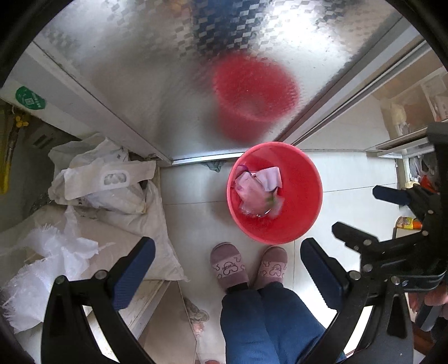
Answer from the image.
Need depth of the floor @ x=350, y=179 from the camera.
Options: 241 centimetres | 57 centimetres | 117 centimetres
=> 57 centimetres
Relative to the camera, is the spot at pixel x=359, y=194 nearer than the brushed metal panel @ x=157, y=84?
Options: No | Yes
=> No
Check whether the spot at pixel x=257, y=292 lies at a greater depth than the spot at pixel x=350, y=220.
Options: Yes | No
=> No
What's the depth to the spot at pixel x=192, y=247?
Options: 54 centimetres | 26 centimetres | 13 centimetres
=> 54 centimetres
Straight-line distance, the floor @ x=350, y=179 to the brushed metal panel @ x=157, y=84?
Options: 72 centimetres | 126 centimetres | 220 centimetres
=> 72 centimetres
